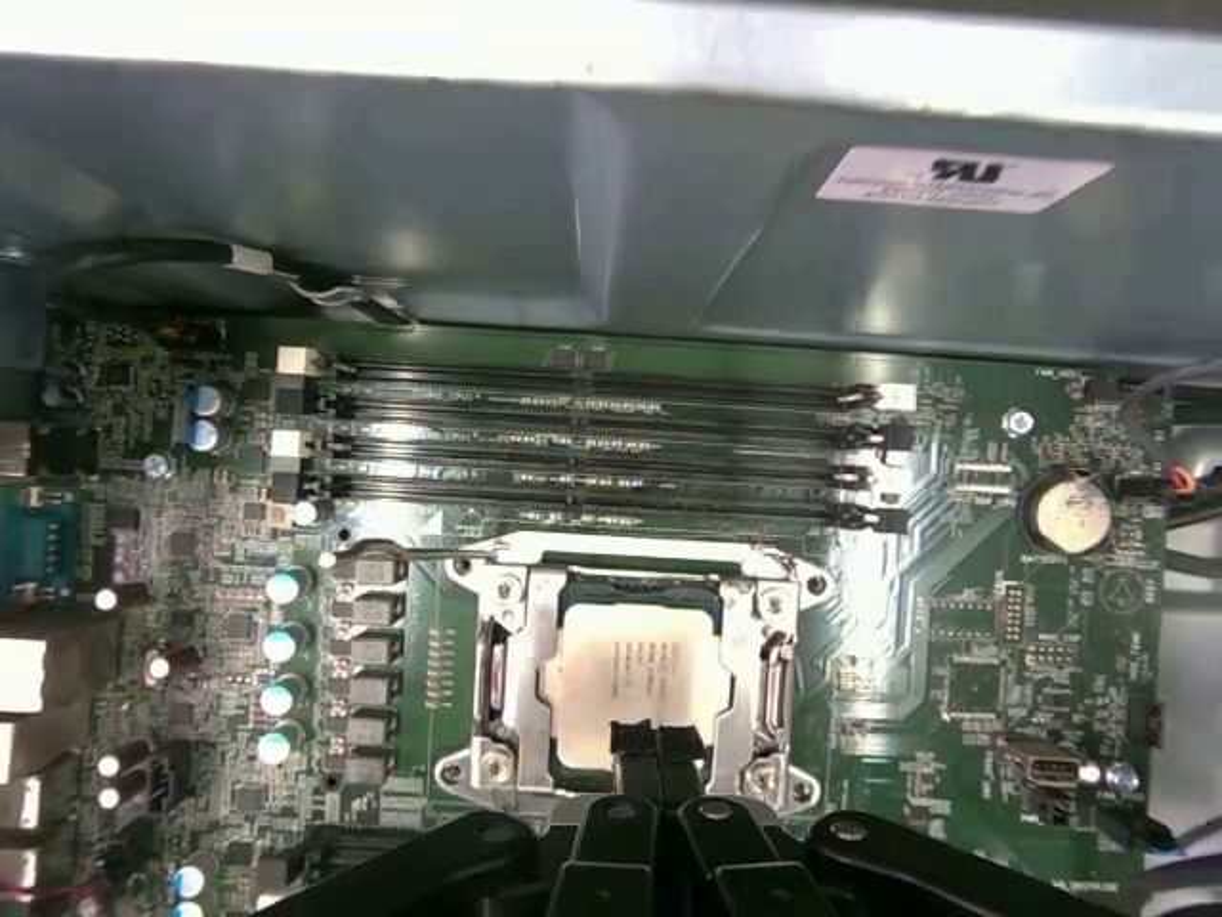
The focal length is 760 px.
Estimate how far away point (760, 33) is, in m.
0.053
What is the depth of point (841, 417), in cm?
20.3
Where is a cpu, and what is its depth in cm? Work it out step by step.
Pixel: (640, 665)
Endpoints: (541, 690), (729, 681)
Span in the image = sqrt((729 - 541)^2 + (690 - 681)^2) = 188 px
Physical span: about 5.0 cm
Depth = focal length * physical span / span in the image = 760 * 5.0 / 188 = 20.2 cm
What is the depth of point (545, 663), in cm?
19.8
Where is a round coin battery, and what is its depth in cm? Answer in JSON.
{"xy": [1070, 512], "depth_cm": 20.1}
